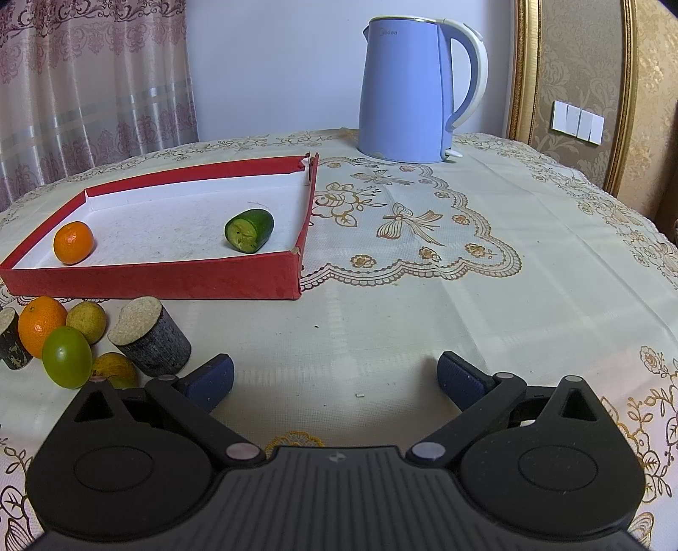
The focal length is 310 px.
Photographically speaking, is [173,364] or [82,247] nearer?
[173,364]

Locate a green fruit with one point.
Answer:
[67, 357]

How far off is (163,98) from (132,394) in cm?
140.4

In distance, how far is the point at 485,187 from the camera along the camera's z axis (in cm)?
36.7

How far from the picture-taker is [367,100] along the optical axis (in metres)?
0.43

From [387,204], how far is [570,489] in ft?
0.98

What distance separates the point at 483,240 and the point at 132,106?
1.30m

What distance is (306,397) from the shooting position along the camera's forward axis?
142 millimetres

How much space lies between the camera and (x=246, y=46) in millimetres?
925

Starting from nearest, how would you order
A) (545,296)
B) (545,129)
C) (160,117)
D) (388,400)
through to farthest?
(388,400), (545,296), (545,129), (160,117)

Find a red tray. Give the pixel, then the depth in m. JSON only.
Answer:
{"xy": [169, 279], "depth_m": 0.182}

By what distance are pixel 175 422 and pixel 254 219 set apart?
7.07 inches

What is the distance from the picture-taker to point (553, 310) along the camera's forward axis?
0.607ft

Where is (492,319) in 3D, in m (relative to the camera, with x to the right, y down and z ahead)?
(0.098, 0.024, 0.181)

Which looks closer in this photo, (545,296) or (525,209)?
(545,296)

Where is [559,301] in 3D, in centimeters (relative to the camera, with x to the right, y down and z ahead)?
(16.5, 1.4, 19.2)

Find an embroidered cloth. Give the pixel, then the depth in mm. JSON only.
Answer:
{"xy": [466, 254], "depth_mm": 241}

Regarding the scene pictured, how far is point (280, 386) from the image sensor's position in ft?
0.48

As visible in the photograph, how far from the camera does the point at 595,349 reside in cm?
15.1

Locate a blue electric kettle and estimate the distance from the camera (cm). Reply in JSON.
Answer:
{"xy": [409, 91], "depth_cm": 38.6}

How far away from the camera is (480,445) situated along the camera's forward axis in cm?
5.4
